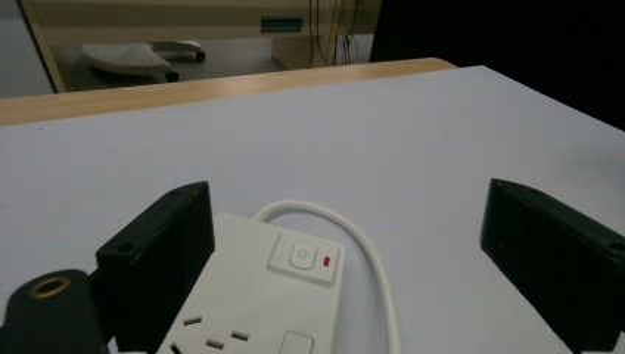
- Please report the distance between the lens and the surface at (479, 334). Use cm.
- 19.0 cm or so.
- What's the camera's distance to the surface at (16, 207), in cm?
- It's roughly 21.2 cm from the lens.
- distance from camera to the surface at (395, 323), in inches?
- Around 6.6 in.
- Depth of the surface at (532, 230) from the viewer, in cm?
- 7.8 cm.
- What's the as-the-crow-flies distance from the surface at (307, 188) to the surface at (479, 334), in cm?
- About 15.5 cm.
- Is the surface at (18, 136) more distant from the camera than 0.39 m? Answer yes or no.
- no
